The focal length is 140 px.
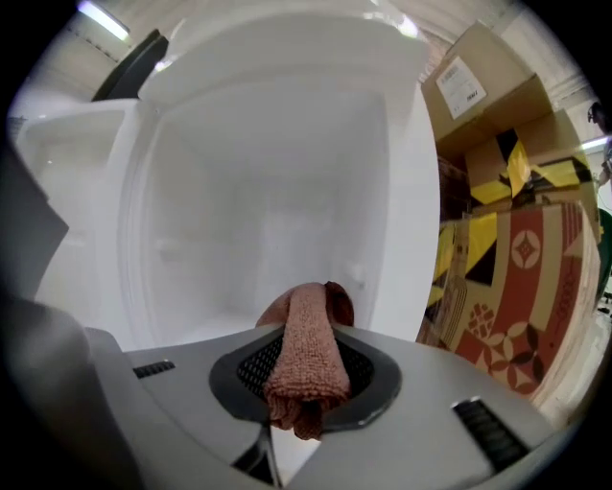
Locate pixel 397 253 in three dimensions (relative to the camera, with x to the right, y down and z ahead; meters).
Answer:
(0.052, 0.005, 0.074)

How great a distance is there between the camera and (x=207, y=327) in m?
0.195

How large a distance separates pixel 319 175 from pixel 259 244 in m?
0.158

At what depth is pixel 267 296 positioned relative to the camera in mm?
251

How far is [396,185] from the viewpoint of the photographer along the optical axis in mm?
71

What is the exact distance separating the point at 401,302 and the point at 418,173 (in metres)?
0.078

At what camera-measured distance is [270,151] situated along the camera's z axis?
18.5 centimetres

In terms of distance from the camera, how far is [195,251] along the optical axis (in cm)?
18.4

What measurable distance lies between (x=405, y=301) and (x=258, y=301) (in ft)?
0.789

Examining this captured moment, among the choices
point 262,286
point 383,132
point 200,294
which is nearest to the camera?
point 383,132

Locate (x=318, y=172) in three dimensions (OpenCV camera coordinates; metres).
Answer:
(0.021, -0.121, 0.225)

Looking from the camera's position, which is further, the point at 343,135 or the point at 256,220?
the point at 256,220

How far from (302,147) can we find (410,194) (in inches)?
6.28

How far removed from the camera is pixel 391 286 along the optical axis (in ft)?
0.248

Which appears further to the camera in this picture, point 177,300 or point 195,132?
point 177,300

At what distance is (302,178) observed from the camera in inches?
9.46

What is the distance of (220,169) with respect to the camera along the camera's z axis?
20.2 centimetres

